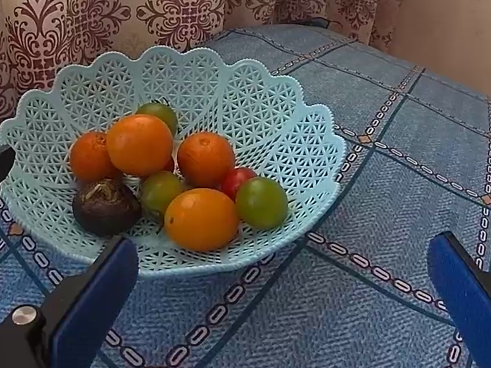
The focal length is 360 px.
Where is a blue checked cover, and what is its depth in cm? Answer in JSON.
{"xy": [320, 365], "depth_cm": 15.6}
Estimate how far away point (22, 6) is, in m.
0.24
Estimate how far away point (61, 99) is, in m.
0.24
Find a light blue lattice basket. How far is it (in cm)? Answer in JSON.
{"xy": [280, 137], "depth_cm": 27.1}
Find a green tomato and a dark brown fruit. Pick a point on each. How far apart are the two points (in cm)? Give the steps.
Green tomato: pixel (261, 198), depth: about 19.6 cm
Dark brown fruit: pixel (107, 209), depth: about 18.3 cm
Difference in the image plane: about 8.6 cm
Depth difference = 19.6 - 18.3 = 1.3 cm
Distance = sqrt(difference in the image plane^2 + depth difference^2) = sqrt(8.6^2 + 1.3^2) = 8.7 cm
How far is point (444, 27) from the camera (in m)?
1.04
